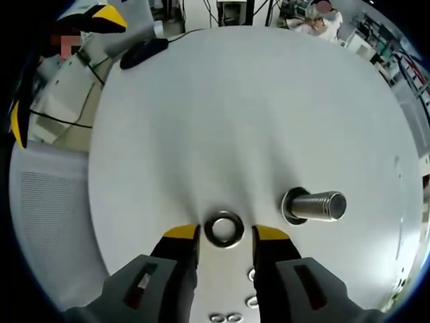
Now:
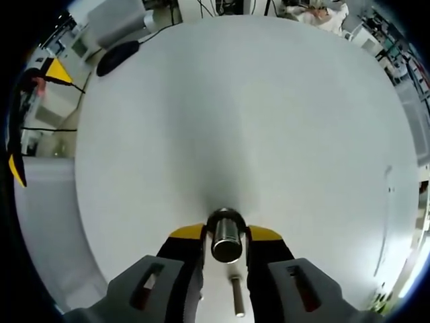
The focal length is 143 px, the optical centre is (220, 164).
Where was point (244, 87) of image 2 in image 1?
[286, 86]
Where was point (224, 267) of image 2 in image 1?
hidden
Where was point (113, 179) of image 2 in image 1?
[150, 171]
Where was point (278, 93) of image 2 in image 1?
[312, 94]
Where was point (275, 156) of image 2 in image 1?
[321, 144]
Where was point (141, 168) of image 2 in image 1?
[194, 156]
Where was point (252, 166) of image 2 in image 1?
[307, 152]
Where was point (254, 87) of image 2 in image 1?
[294, 87]
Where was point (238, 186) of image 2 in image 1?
[300, 169]
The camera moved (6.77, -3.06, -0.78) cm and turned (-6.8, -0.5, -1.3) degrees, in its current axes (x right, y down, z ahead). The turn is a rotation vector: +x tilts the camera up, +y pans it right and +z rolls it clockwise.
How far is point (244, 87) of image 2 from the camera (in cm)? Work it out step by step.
Match in image 1: (286, 86)
Lens distortion: too large to triangulate
Estimated depth: about 15.8 cm
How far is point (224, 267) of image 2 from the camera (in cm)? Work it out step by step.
Match in image 1: hidden, so can't triangulate
Estimated depth: about 13.1 cm
